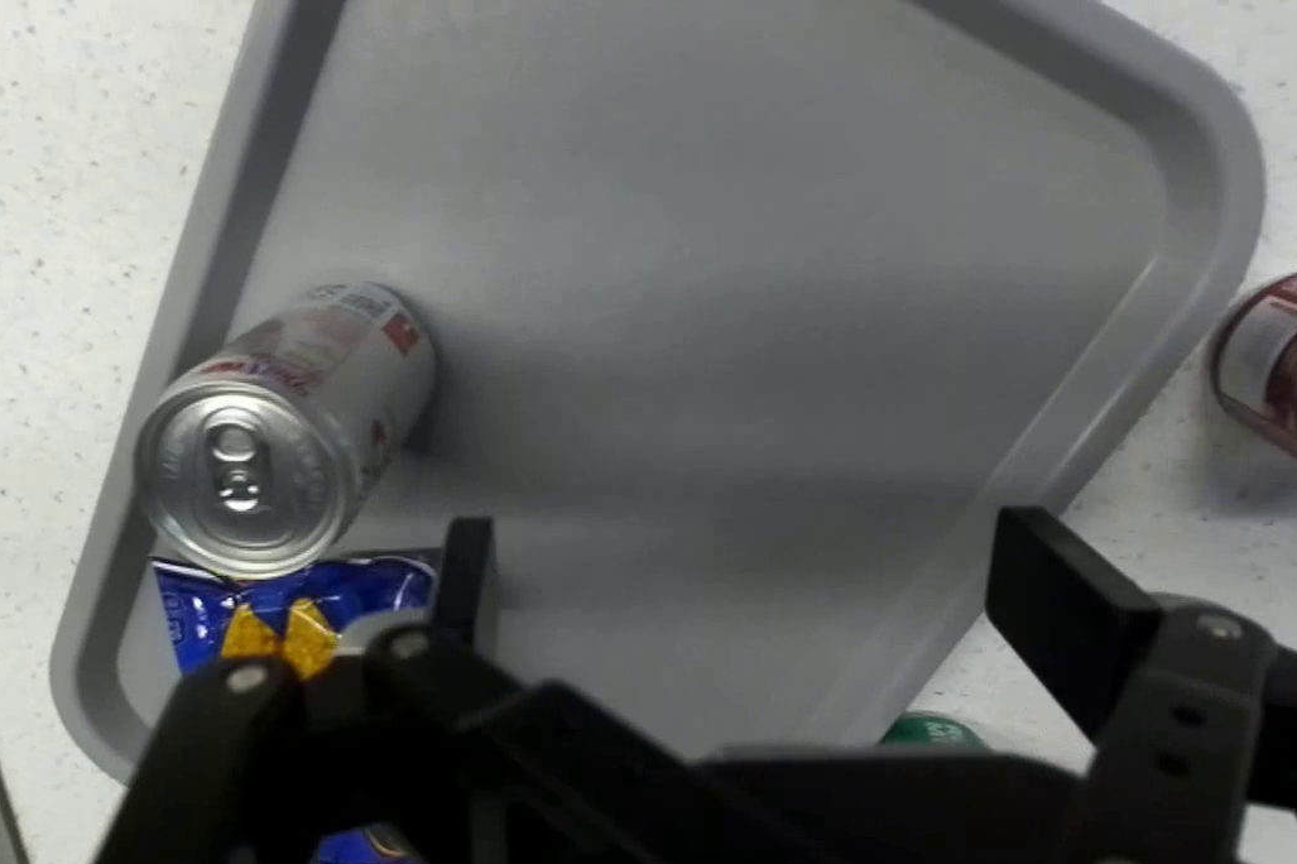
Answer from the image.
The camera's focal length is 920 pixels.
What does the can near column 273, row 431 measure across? The width across the can near column 273, row 431 works out to 2.1 inches.
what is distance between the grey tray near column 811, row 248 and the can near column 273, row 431 The estimated distance from the can near column 273, row 431 to the grey tray near column 811, row 248 is 7.1 inches.
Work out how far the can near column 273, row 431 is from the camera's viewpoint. The can near column 273, row 431 is at a depth of 8.8 inches.
